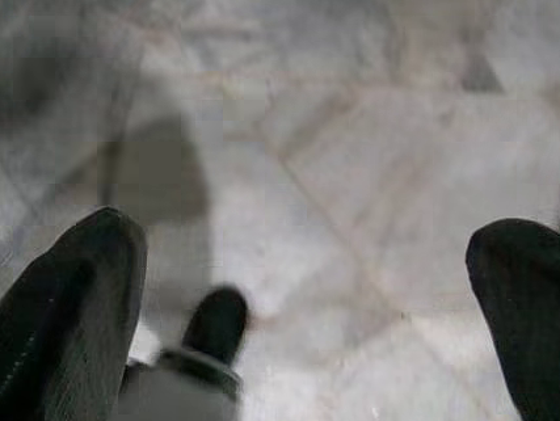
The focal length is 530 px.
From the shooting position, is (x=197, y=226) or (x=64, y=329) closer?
(x=64, y=329)

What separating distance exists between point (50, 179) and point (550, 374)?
0.646 metres

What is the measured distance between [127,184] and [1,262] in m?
0.176

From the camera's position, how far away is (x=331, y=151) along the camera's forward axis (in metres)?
0.667

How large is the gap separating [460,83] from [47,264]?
0.686 meters

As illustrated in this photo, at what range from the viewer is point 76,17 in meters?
0.648

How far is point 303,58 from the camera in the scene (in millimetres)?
671

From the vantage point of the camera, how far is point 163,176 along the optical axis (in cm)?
65.0

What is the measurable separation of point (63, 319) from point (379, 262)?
24.47 inches

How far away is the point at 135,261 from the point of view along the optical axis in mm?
98

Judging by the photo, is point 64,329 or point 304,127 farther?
point 304,127

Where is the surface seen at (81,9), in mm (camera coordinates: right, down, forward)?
(-247, -250, 649)

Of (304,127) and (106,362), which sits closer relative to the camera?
(106,362)

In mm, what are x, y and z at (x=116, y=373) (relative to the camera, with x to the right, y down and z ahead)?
(-27, 26, 86)

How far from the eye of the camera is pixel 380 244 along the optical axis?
0.667m

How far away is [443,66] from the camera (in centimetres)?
68.4

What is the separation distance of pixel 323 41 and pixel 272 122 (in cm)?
12.4

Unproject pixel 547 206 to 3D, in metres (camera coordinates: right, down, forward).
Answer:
(0.342, -0.005, 0.691)

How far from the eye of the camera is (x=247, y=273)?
65.3 cm

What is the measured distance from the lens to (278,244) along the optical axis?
65.8 centimetres

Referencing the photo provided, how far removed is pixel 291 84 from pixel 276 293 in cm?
26.1
